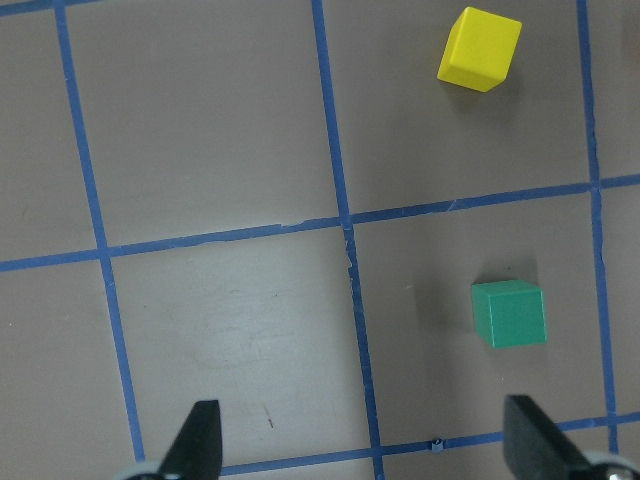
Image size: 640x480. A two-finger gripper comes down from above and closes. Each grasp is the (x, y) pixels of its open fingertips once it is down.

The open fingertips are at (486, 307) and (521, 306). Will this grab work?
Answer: No

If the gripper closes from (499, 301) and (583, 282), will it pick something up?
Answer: No

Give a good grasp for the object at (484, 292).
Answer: [[495, 267], [511, 352]]

